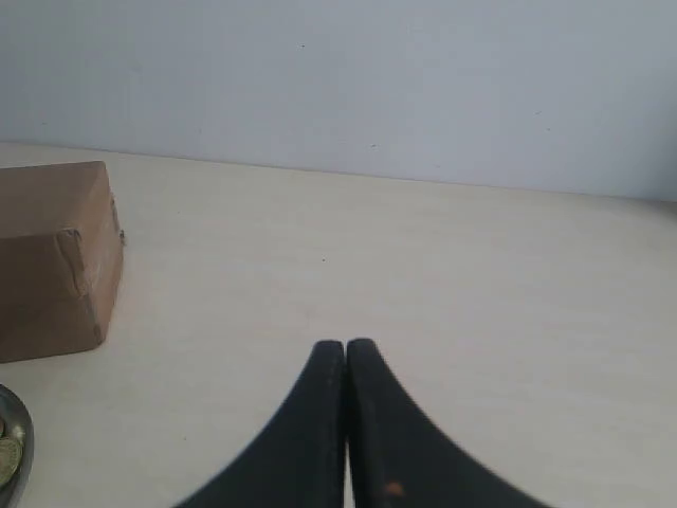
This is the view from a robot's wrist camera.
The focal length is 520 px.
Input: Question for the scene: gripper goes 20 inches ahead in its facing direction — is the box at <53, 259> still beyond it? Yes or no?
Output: No
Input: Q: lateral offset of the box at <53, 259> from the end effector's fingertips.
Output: Left: 7.6 inches
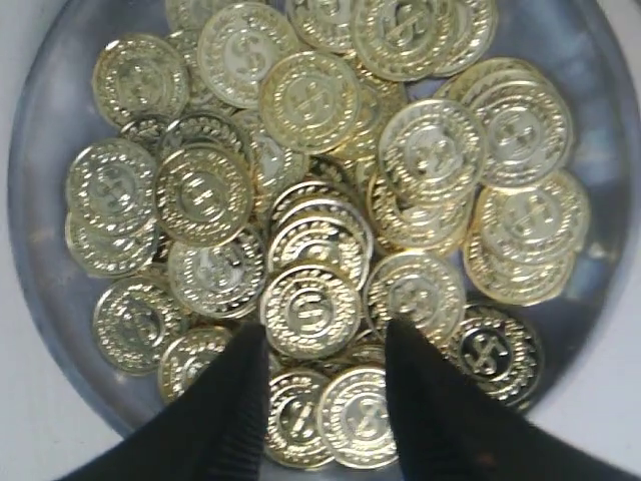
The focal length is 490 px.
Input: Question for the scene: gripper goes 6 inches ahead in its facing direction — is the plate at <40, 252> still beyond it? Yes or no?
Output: No
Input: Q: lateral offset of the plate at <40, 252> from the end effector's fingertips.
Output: Left: 3.9 inches
